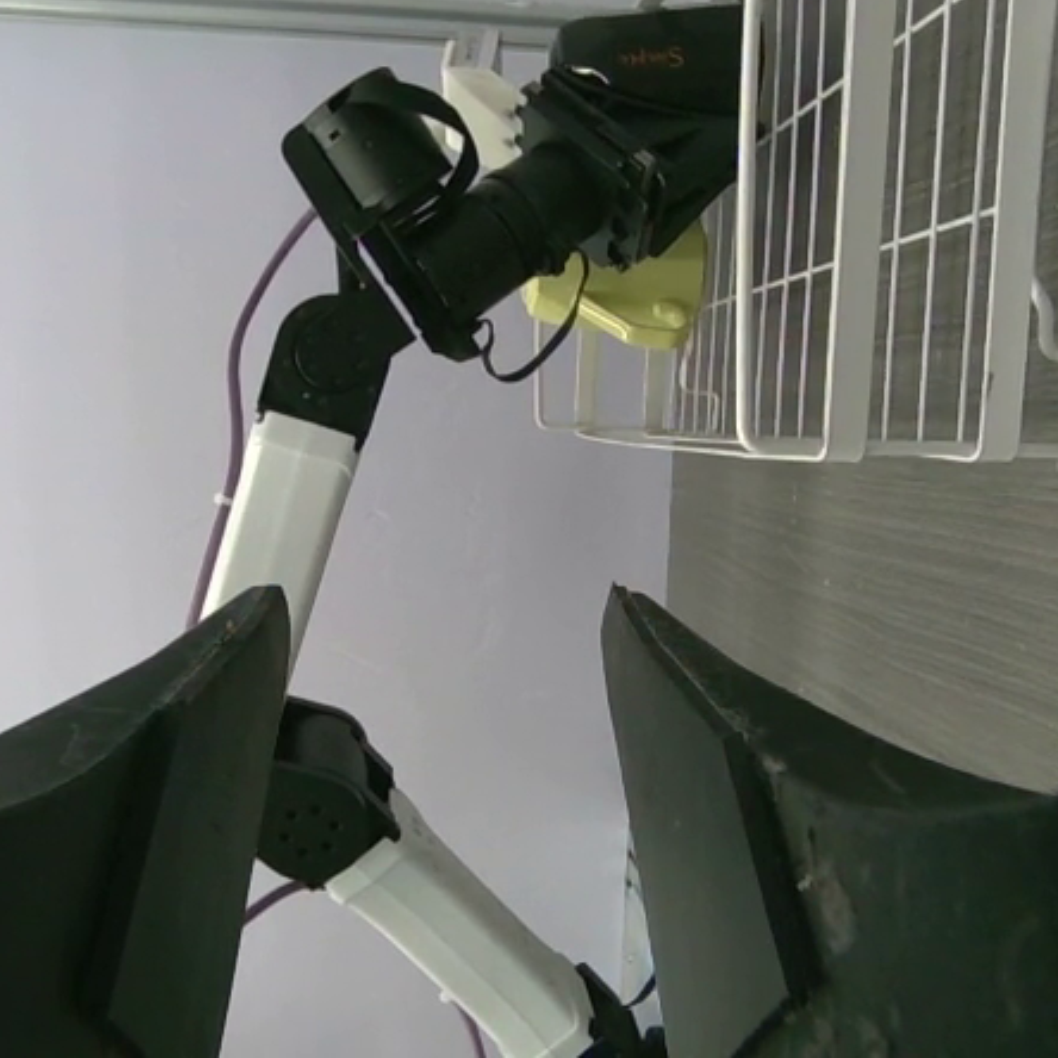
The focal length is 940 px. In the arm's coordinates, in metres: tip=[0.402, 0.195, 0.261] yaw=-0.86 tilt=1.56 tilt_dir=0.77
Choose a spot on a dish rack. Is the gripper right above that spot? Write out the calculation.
Dish rack: at (906, 272)
Spot straight below the gripper: right of the image
Gap right in the image ≈ -0.143 m
Gap up in the image ≈ 0.286 m
Image right, in the arm's axes = (cos(yaw), sin(yaw)) = (cos(-0.86), sin(-0.86)) = (0.652, -0.758)
Image up, in the arm's axes = (-sin(yaw), cos(yaw)) = (0.758, 0.652)
Move = gap right × image right + gap up × image up = -0.143 × (0.652, -0.758) + 0.286 × (0.758, 0.652) = (0.124, 0.295) m
Target = tip + move = (0.402, 0.195) + (0.124, 0.295) = (0.526, 0.490) m
Length of the move = √(0.124² + 0.295²) = 0.320 m
Lined up (within 0.02 m)? 0.320 ≥ 0.02, so no
